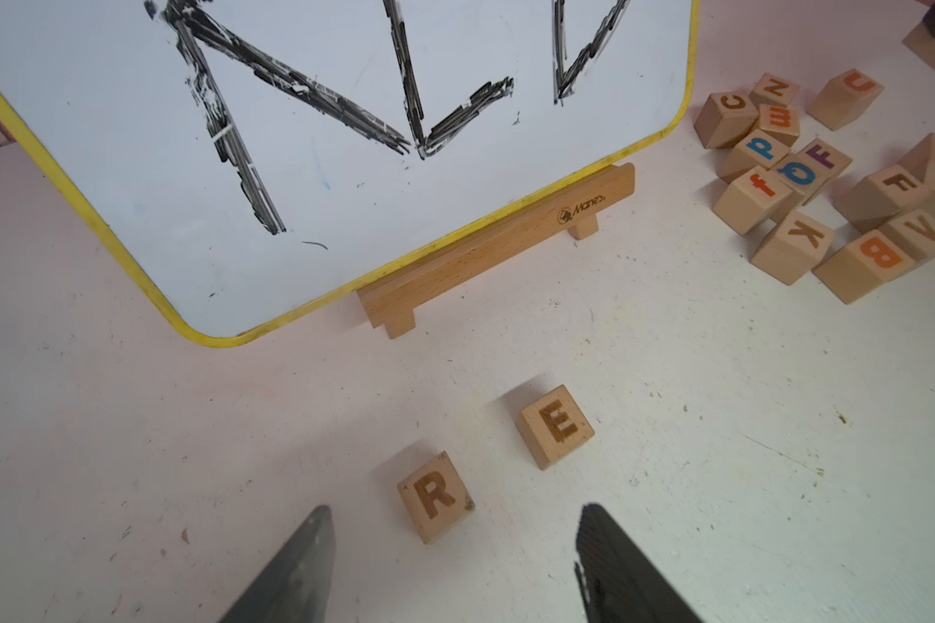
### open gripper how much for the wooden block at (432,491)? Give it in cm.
~3.0 cm.

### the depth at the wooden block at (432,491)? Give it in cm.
~19.8 cm.

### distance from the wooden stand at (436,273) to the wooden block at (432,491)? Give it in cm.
~10.7 cm.

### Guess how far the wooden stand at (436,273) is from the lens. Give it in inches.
~8.9 in.

